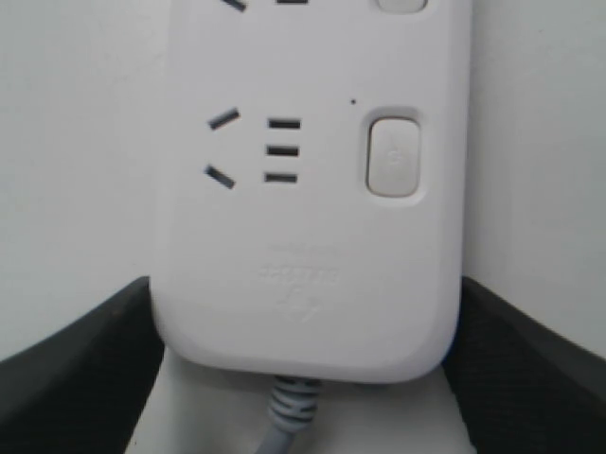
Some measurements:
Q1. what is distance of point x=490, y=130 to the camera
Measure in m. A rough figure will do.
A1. ~0.13 m

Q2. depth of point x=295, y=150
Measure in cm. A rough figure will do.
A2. ~11 cm

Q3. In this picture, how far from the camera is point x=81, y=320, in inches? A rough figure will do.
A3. ~4 in

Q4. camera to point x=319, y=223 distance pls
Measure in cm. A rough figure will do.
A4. ~10 cm

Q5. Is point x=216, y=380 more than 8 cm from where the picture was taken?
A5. Yes

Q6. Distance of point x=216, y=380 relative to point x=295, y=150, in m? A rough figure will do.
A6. ~0.07 m

